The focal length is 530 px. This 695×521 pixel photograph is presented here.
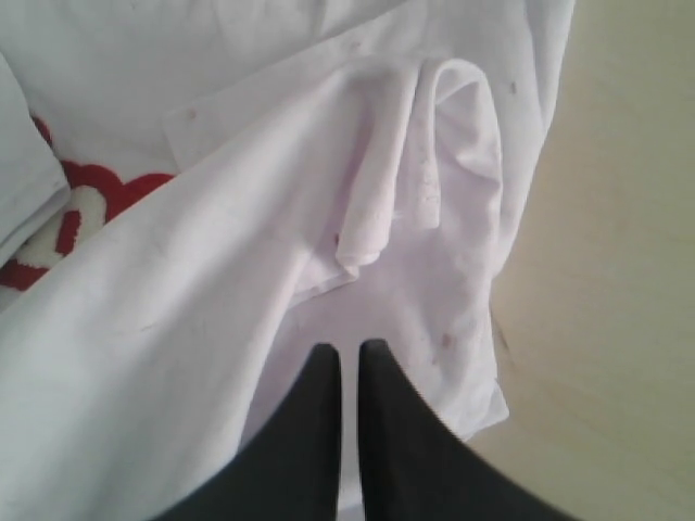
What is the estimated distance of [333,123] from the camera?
8.11 inches

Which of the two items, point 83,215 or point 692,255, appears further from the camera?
point 83,215

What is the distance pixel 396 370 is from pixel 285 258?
0.337 ft

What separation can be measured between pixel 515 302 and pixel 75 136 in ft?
0.727

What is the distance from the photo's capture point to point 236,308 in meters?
0.199

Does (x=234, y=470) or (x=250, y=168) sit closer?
(x=234, y=470)

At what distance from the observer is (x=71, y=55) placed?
272mm

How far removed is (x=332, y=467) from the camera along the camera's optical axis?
7.5 centimetres

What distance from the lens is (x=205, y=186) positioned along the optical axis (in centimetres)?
19.4

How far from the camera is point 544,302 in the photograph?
208 millimetres

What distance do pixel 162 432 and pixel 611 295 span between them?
173mm

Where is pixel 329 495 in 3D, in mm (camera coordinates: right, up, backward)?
(-2, -33, -68)

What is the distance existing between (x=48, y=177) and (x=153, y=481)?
0.153 metres

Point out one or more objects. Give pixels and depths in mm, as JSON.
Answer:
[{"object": "folded sleeve", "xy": [434, 163], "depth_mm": 193}]

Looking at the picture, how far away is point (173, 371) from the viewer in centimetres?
20.0

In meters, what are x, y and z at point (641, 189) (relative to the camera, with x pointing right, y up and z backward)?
(0.111, 0.018, -0.204)

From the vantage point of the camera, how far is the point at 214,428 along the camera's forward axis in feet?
0.613
